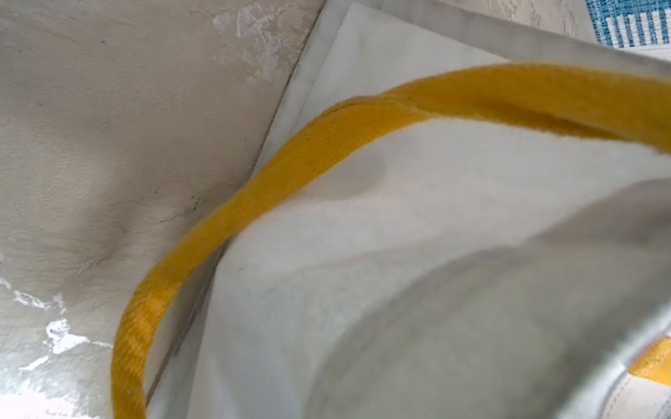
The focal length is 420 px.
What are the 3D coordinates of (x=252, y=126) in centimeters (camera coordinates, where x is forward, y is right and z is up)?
(22.1, -4.5, 4.2)

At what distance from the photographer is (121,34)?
0.171 metres

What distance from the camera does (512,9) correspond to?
1.244 ft

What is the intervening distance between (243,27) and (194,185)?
0.258 ft

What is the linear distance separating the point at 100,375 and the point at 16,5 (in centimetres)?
14.7

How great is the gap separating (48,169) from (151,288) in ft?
0.204

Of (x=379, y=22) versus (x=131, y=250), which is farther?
(x=379, y=22)

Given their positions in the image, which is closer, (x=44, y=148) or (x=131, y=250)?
(x=44, y=148)

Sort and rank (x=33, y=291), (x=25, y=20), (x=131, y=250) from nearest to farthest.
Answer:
(x=25, y=20) → (x=33, y=291) → (x=131, y=250)

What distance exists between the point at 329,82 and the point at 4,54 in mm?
143

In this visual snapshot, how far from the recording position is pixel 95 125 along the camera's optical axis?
17.1cm

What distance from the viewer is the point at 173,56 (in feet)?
0.612

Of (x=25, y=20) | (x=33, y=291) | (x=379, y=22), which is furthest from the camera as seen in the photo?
(x=379, y=22)

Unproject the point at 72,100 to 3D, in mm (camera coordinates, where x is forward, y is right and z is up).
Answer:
(164, -105, 41)

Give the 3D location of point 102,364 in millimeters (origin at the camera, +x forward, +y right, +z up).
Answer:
(193, -106, -65)

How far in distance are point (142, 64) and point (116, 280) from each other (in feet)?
0.298

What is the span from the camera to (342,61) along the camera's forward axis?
0.228m

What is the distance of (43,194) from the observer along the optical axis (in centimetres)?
16.4

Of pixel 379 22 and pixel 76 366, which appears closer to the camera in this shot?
pixel 76 366

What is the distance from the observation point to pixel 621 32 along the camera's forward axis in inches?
23.69

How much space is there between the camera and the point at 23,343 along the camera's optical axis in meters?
0.171

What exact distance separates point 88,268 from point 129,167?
0.144ft

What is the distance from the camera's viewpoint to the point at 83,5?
16.0cm
